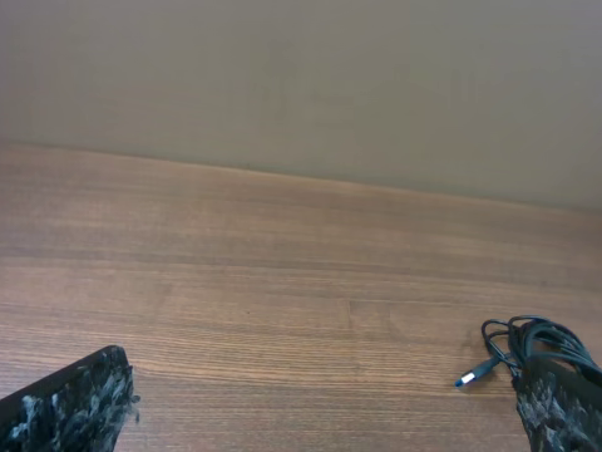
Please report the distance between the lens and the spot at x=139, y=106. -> 23.1 inches.
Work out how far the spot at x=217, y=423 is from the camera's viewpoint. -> 10.4 inches.
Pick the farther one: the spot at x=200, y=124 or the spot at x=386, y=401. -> The spot at x=200, y=124.
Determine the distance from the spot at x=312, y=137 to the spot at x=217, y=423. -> 17.3 inches.
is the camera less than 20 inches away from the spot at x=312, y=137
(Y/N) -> N.
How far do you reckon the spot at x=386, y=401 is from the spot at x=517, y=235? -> 14.4 inches.
